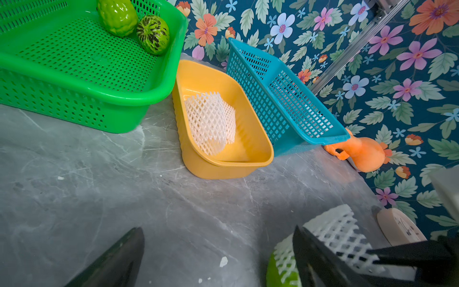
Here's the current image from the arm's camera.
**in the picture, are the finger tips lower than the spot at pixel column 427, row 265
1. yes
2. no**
2.

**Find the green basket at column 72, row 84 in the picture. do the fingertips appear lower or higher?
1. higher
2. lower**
2.

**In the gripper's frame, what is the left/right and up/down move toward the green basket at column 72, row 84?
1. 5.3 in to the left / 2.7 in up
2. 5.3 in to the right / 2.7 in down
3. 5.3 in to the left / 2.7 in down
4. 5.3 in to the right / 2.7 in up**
1.

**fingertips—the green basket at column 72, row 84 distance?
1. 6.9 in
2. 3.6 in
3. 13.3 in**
1.

